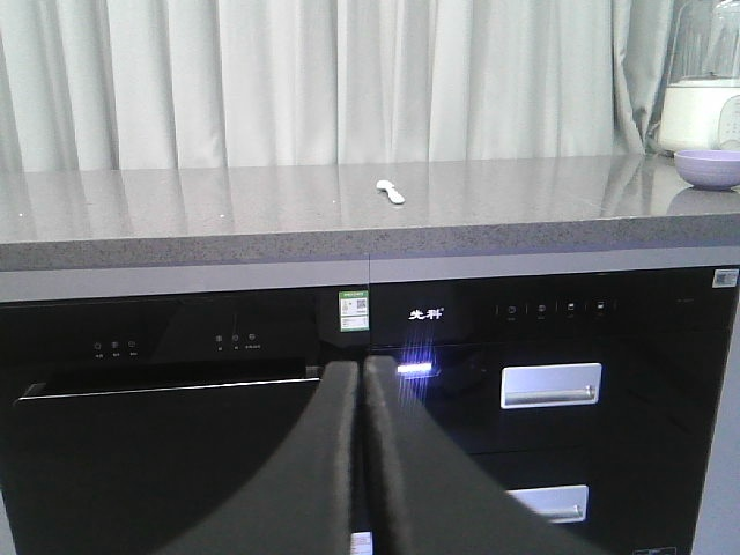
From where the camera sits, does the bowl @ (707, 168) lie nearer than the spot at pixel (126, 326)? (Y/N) N.
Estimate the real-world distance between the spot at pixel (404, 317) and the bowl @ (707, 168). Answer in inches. 22.9 in.
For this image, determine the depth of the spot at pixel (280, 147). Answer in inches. 56.1 in.
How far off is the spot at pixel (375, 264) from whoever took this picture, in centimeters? 85.3 cm.
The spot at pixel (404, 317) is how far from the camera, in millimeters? 888 mm.
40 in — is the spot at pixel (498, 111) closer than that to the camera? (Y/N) N.
